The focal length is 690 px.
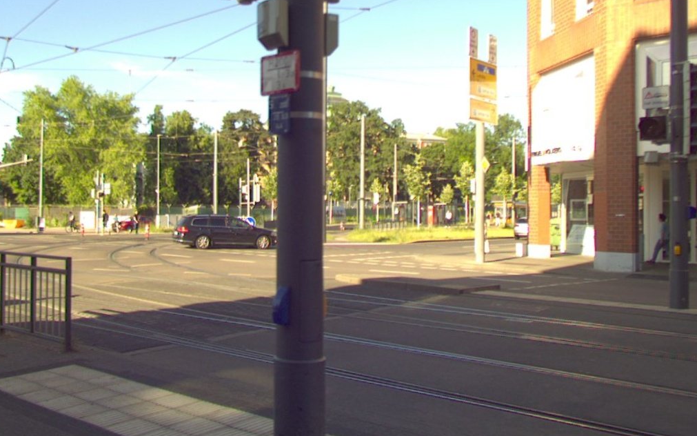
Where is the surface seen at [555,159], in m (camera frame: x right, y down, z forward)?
(6.60, -1.84, 23.14)

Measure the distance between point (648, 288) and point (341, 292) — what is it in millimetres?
8344

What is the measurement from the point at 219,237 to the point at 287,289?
15722 mm

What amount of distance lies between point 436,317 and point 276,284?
5.29 m

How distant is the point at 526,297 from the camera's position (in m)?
12.9

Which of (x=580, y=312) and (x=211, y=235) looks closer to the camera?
(x=580, y=312)

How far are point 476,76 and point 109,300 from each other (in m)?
14.9

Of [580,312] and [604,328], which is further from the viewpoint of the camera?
[580,312]

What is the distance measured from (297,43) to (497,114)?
21001 mm

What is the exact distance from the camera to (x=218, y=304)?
437 inches

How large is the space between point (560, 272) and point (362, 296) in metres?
10.6

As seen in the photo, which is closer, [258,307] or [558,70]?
[258,307]

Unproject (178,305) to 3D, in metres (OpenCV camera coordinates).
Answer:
(-2.74, 1.38, 10.88)

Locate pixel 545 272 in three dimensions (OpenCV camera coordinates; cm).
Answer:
(579, 155, 2135)

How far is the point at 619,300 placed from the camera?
13.3 metres

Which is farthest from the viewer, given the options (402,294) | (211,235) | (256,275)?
(211,235)

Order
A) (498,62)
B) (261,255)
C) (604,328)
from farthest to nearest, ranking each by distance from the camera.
(261,255) → (498,62) → (604,328)

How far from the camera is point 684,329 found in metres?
9.53

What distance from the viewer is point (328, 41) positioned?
3.50 metres

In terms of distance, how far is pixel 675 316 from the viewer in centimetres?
1062

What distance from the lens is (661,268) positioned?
22395 mm

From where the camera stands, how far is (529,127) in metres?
27.7

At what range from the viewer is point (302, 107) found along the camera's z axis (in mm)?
3381
